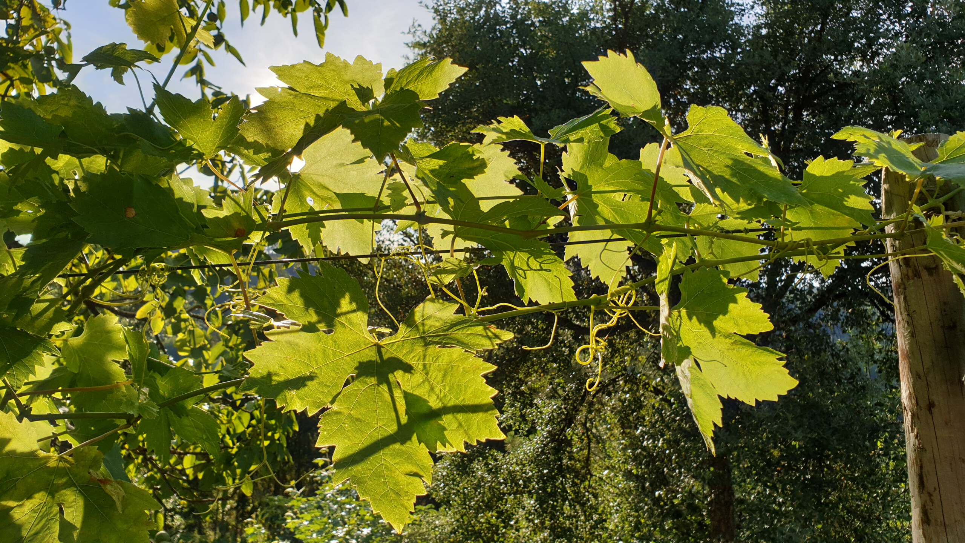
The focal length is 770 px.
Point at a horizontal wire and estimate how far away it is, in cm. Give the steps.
Location: (361, 257)
Edge pixels: (62, 276), (771, 228)
Size in pixels = sqrt((771 - 62)**2 + (276 - 228)**2) = 711 px
Physical size ~ 50.0 cm
Distance = focal length * physical size / size in pixels = 770 * 50.0 / 711 = 54.1 cm
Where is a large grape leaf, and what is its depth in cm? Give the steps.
Location: (384, 385)
Edge pixels: (259, 299), (471, 442)
Size in pixels = sqrt((471 - 259)**2 + (442 - 299)**2) = 256 px
Physical size ~ 15.9 cm
Distance = focal length * physical size / size in pixels = 770 * 15.9 / 256 = 47.8 cm
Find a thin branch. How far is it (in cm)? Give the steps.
Location: (76, 389)
Edge pixels: (17, 395), (133, 382)
Size in pixels = sqrt((133 - 17)**2 + (395 - 382)**2) = 117 px
Physical size ~ 7.6 cm
Distance = focal length * physical size / size in pixels = 770 * 7.6 / 117 = 50.0 cm
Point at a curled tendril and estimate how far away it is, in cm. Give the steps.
Location: (595, 347)
Edge pixels: (587, 389), (621, 296)
Size in pixels = sqrt((621 - 587)**2 + (389 - 296)**2) = 99 px
Physical size ~ 7.8 cm
Distance = focal length * physical size / size in pixels = 770 * 7.8 / 99 = 60.7 cm
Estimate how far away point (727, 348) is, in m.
0.532
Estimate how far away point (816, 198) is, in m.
0.551
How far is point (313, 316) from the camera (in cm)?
47.9
